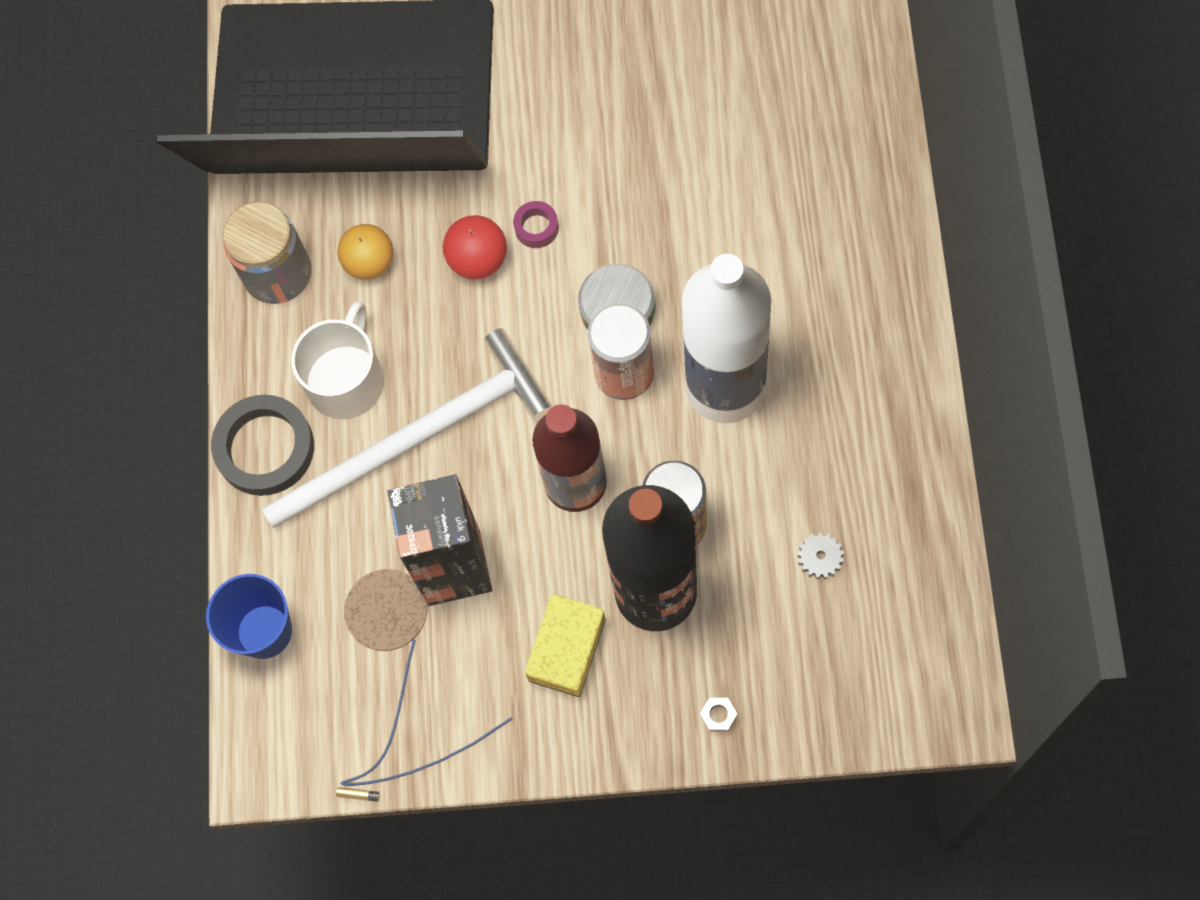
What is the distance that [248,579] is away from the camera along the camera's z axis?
6.435 feet

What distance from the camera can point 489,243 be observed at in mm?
2084

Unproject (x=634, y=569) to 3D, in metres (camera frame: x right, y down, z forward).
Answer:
(0.032, 0.112, 1.772)

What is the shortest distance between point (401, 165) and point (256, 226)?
0.639ft

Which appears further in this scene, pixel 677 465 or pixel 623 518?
pixel 677 465

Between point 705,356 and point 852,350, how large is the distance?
10.12 inches

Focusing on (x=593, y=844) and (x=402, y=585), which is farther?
(x=593, y=844)

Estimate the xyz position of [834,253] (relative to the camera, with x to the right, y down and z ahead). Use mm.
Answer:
(264, -221, 2122)

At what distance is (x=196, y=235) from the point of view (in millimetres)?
2930

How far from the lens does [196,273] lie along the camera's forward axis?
2.909 metres

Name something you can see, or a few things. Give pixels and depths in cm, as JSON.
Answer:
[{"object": "can", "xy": [621, 351], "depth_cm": 196.7}, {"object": "hammer", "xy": [422, 429], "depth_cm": 205.6}]

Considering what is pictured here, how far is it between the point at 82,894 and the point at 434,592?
959 millimetres

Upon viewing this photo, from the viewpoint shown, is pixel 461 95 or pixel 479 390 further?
pixel 461 95

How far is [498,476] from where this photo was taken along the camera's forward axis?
205.9 cm

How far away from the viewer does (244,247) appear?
2044 mm

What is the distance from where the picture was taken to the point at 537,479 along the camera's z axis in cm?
205.6

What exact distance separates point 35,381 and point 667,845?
118.3 centimetres

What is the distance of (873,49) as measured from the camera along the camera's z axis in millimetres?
2203
